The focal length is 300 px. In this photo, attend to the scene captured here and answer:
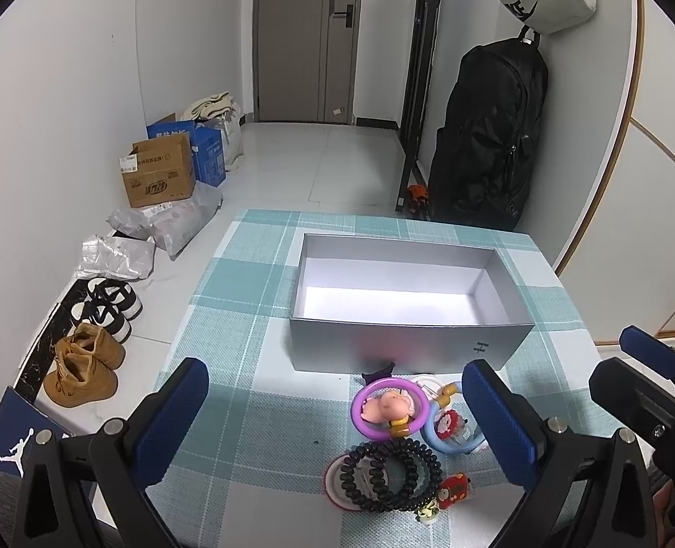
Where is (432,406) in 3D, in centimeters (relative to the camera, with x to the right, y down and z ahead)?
(6.9, 9.6, 19.2)

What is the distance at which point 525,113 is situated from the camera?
38.4cm

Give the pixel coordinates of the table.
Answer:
(219, 385)

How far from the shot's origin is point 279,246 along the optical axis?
340 mm

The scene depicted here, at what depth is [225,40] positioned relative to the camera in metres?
1.497

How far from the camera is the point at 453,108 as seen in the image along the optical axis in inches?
21.08

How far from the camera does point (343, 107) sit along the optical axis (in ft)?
7.287

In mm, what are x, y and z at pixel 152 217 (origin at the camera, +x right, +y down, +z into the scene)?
(-664, -207, 908)

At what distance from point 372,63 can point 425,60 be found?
1507 millimetres

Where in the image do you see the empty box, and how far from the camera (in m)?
(407, 299), 0.287 m

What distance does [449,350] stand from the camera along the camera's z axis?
20.4 centimetres

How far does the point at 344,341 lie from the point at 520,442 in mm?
145

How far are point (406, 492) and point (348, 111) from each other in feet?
8.496

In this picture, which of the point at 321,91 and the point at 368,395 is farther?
the point at 321,91

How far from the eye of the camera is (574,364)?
0.742 ft

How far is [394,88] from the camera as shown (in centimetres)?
206.8

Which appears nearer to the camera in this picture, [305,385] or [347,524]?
[347,524]

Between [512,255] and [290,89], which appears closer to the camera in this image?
[512,255]

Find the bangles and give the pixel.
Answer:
(390,412)

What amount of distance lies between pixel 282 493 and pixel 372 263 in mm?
207
